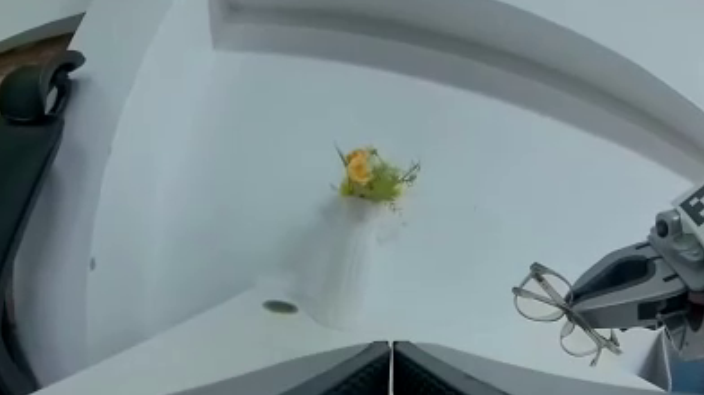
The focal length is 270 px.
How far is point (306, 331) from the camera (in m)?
0.421
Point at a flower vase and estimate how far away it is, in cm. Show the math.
Position in the image: (345, 273)
Opposite edges: (323, 257), (370, 270)
Span in the image = sqrt((370 - 323)^2 + (270 - 257)^2) = 49 px
Physical span: about 8.9 cm
Distance from the camera = focal length * physical span / span in the image = 270 * 8.9 / 49 = 49.0 cm
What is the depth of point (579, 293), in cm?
22.1
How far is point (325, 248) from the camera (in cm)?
59.5
